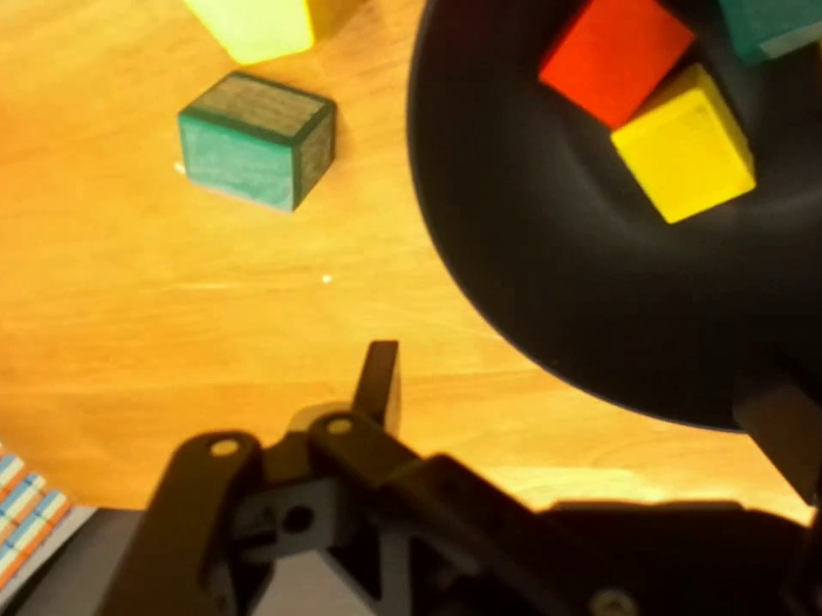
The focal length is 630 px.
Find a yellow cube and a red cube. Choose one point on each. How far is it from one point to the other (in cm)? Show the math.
Yellow cube: pixel (686, 145), depth ≈ 17.6 cm
Red cube: pixel (619, 61), depth ≈ 16.9 cm
Difference across the image ≈ 2.9 cm
Depth difference = 17.6 - 16.9 = 0.7 cm
Distance = √(difference across the image² + depth difference²) = √(2.9² + 0.7²) = 3.0 cm
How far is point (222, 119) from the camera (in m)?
0.204
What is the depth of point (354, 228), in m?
0.264
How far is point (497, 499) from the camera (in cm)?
8.8
